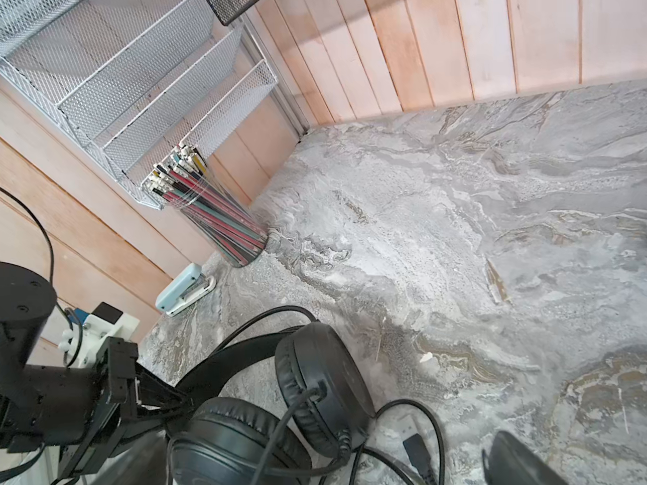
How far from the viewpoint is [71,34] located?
0.544 metres

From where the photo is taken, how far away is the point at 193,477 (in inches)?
8.01

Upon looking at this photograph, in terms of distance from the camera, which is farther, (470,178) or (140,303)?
(140,303)

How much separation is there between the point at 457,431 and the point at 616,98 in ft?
1.256

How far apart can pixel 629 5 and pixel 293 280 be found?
1.608 feet

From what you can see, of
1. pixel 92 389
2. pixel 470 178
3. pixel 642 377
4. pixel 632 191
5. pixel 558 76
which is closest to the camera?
pixel 642 377

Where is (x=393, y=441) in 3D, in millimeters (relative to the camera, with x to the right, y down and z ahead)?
(58, 157, 274)

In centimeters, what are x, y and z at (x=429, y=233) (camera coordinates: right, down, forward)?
(12.5, -0.9, 40.0)

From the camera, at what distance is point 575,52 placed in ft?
1.433

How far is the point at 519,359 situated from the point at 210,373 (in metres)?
0.298

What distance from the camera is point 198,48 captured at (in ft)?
2.117

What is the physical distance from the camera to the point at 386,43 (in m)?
0.581

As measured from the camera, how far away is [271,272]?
51.7cm

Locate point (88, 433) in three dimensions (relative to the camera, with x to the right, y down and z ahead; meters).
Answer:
(-0.187, 0.143, 0.262)

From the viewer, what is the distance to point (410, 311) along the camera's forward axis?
1.134ft

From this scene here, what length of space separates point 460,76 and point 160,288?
26.30 inches

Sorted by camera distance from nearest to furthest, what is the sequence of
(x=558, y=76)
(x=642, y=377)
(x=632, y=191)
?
(x=642, y=377), (x=632, y=191), (x=558, y=76)

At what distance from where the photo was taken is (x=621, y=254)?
0.275m

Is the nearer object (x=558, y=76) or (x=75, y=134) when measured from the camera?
(x=558, y=76)

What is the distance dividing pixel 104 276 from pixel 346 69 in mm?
589

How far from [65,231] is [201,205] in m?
0.280

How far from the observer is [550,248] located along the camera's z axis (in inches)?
12.18

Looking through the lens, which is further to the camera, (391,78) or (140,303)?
(140,303)
